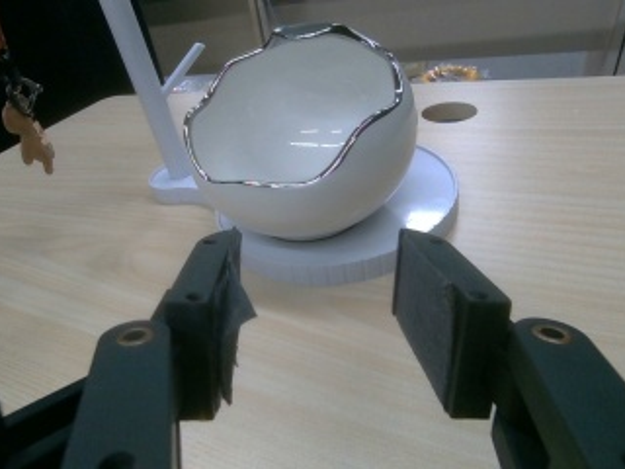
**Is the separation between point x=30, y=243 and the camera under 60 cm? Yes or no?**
Yes.

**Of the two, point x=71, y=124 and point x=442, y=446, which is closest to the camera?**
Point x=442, y=446.

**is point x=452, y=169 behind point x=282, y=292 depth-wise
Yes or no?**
Yes.

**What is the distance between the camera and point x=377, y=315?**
22.5 cm.

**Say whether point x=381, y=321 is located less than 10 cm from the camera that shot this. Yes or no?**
No.

